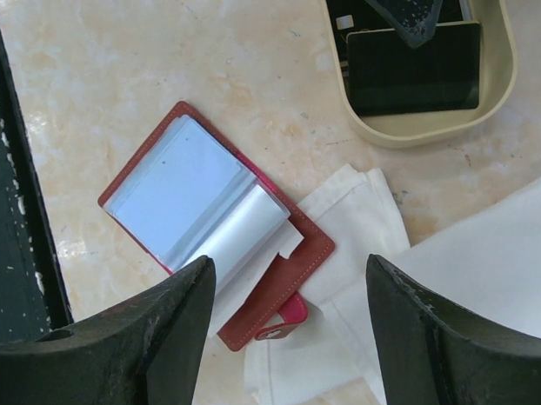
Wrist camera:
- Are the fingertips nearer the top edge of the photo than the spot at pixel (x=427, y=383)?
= yes
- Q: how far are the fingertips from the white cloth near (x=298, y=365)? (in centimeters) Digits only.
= 13.2
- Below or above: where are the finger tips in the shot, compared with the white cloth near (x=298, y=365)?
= above
